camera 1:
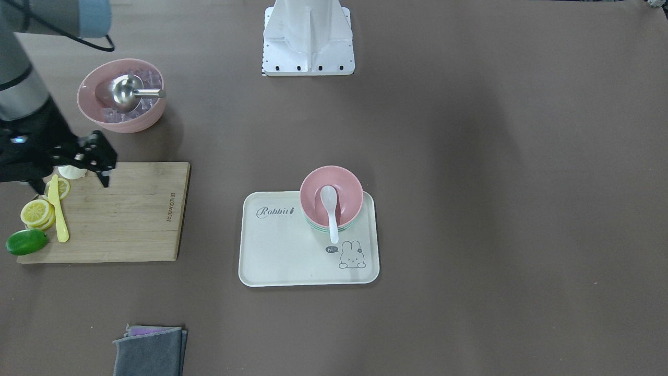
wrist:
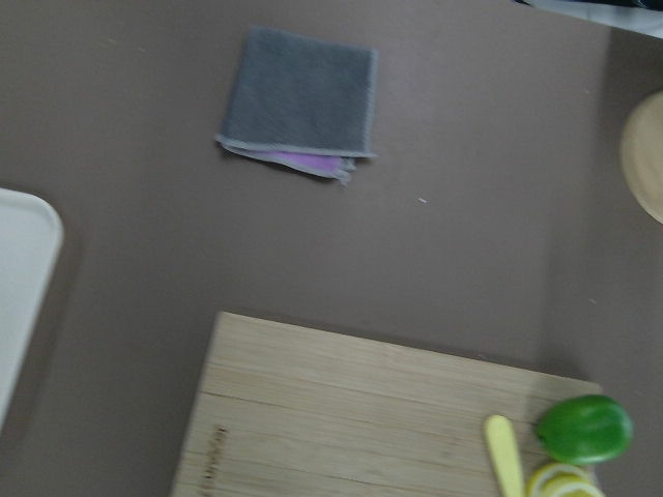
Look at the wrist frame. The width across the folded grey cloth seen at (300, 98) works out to 128 mm.
